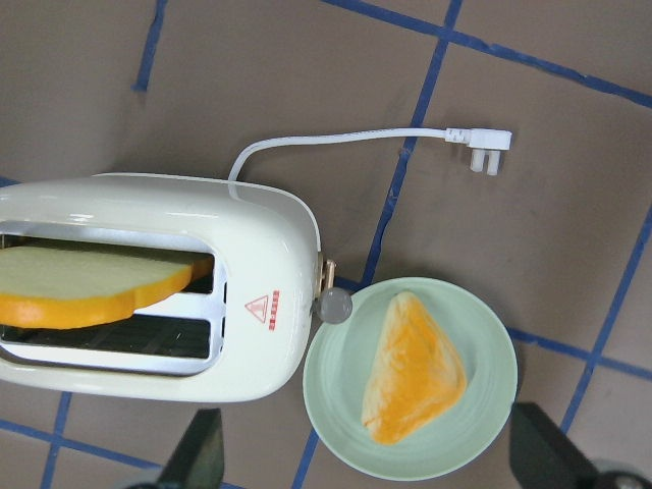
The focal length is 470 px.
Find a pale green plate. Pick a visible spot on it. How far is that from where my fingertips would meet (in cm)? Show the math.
Where the fingertips would meet: at (363, 418), depth ≈ 16.0 cm
Pale green plate: at (449, 442), depth ≈ 45.8 cm
Forward = object depth - fingertip depth = 45.8 - 16.0 = 29.8 cm
Right of the fingertips ≈ 10.4 cm
Down from the fingertips ≈ 13.6 cm
Distance = √(forward² + right² + down²) = √(29.8² + 10.4² + 13.6²) = 34.4 cm
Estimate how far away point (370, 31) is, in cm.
40.4
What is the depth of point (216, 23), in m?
0.40
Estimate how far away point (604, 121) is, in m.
0.42
